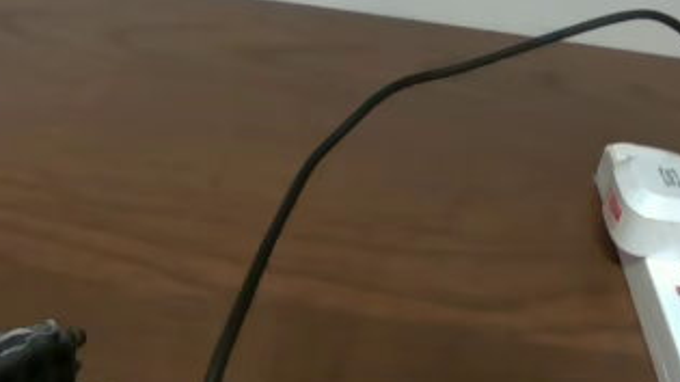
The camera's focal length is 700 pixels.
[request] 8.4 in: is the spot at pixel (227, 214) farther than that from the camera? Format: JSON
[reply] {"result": true}
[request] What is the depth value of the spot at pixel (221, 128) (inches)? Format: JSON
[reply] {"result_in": 17.6}
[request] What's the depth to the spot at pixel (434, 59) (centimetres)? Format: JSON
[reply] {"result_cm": 54.4}
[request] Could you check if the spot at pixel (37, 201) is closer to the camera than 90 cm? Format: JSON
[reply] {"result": true}
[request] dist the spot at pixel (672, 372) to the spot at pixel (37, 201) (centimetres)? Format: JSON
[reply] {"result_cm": 31.8}
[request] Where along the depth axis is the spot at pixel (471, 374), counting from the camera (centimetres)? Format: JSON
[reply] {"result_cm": 30.5}
